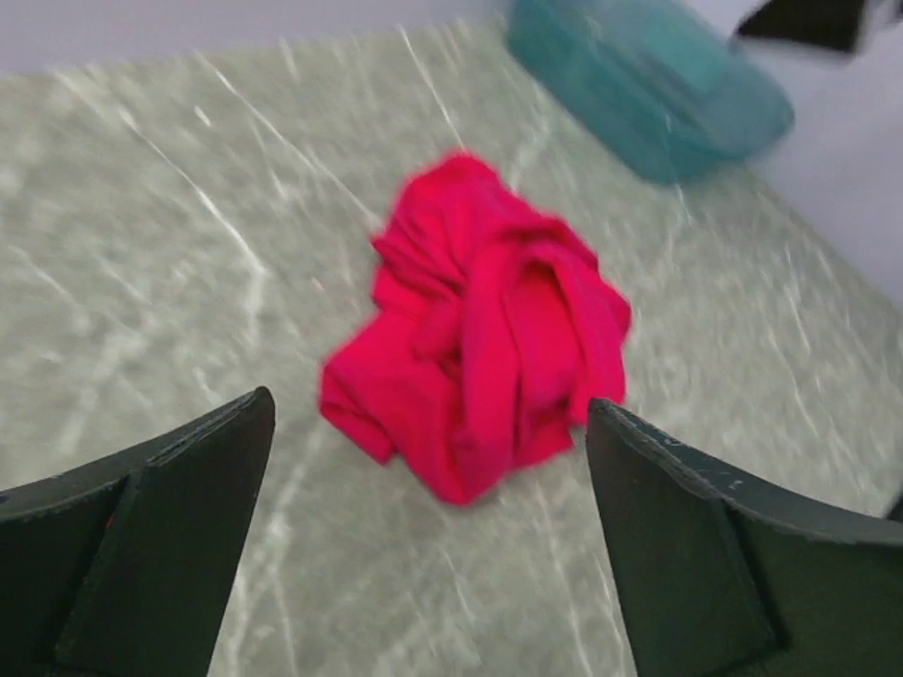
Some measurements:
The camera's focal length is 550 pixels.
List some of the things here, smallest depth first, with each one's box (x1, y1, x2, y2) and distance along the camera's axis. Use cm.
- red cloth: [320, 154, 631, 505]; 33.6 cm
- teal plastic container: [507, 0, 794, 183]; 76.2 cm

